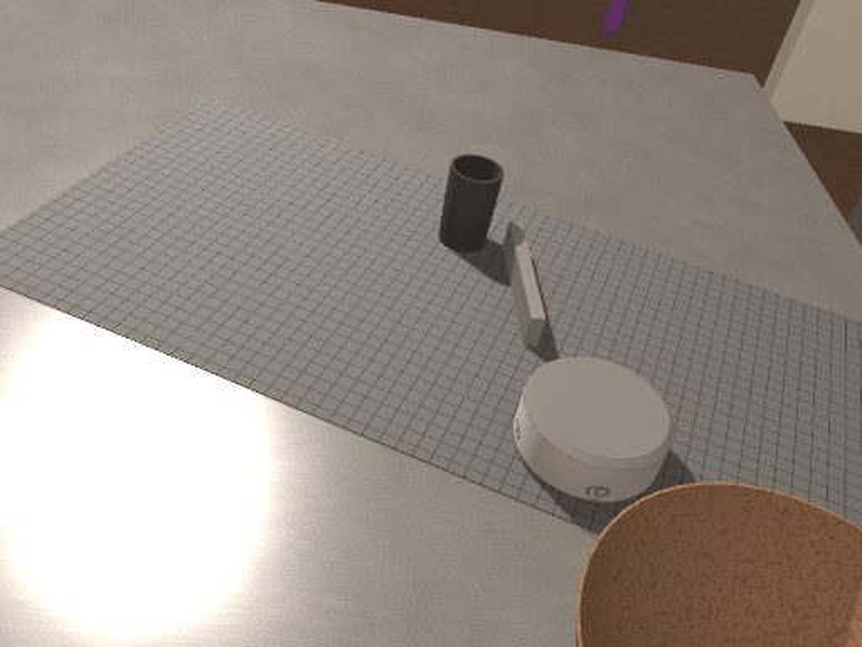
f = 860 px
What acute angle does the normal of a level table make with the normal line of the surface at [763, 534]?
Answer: 69°.
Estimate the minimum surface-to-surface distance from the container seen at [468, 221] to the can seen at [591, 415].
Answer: 145 mm.
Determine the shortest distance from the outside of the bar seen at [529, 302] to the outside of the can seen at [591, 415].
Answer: 44 mm.
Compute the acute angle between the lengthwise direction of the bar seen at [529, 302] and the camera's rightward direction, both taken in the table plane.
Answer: 86°.
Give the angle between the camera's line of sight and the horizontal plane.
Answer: 39°.
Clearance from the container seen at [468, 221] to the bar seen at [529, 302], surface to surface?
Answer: 13 mm.
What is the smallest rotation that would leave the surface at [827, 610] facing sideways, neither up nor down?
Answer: 27°.
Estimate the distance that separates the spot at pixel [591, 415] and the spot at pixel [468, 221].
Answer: 196 mm.
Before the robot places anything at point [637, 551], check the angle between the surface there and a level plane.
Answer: 67°.
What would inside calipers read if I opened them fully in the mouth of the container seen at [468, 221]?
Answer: 33 mm.
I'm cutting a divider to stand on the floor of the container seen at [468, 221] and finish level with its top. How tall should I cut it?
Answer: 56 mm.
